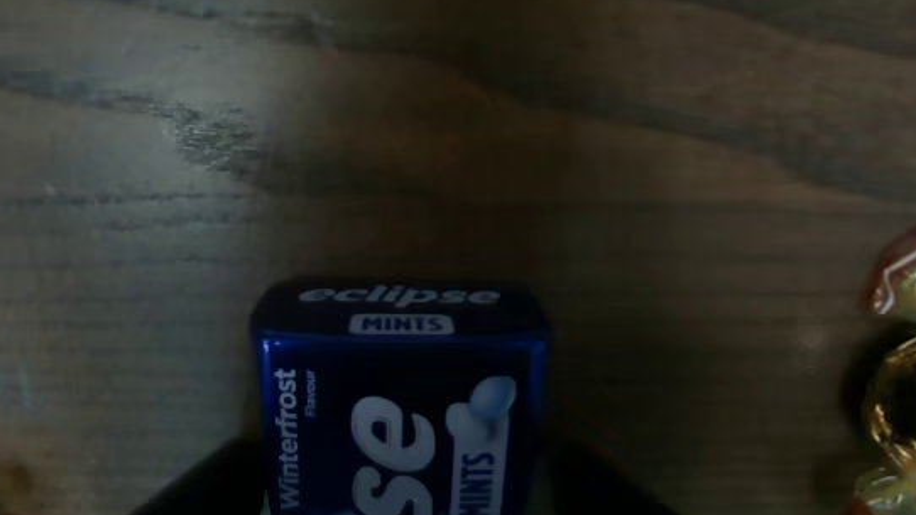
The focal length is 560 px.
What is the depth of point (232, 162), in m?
0.09
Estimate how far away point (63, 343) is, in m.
0.09
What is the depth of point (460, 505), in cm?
7.1
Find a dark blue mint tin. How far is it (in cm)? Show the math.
Location: (403, 362)
Opposite edges: (266, 424), (536, 424)
Span in the image = 536 − 266 = 270 px
Actual span ≈ 3.4 cm
Distance from the camera = focal length × actual span / span in the image = 560 × 3.4 / 270 = 7.1 cm
